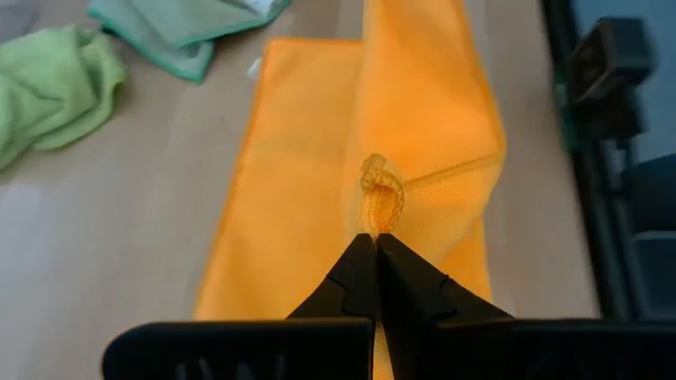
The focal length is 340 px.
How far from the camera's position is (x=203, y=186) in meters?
0.285

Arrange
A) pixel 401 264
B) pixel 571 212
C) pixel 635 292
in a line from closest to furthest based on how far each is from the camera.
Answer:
pixel 401 264 → pixel 635 292 → pixel 571 212

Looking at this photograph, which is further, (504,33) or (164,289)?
(504,33)

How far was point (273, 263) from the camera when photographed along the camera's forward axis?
0.247 m

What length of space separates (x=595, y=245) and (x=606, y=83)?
0.109 m

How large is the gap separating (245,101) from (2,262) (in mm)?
241

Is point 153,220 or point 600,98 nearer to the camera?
point 600,98

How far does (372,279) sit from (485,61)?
0.958ft

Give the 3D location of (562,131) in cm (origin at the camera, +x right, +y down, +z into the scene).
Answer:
(17.4, -4.9, 26.6)

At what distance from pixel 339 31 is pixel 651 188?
28.9 centimetres

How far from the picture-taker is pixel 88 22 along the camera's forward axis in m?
0.402

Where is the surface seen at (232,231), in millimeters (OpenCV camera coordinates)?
(-82, 29, 260)

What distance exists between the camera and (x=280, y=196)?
26.9 centimetres

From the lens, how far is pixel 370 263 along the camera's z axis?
0.270ft

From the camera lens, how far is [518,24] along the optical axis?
0.316 meters

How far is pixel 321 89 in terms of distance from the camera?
311 millimetres

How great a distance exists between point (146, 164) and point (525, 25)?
1.209ft

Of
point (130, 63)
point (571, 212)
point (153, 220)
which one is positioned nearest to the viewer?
point (571, 212)

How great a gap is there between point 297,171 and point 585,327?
252 mm

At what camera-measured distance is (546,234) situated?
234 millimetres

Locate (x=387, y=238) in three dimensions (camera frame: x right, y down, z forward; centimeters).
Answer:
(1.4, 1.3, 10.1)

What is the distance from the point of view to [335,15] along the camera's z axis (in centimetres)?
35.2

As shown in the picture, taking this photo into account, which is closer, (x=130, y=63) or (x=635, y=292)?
(x=635, y=292)
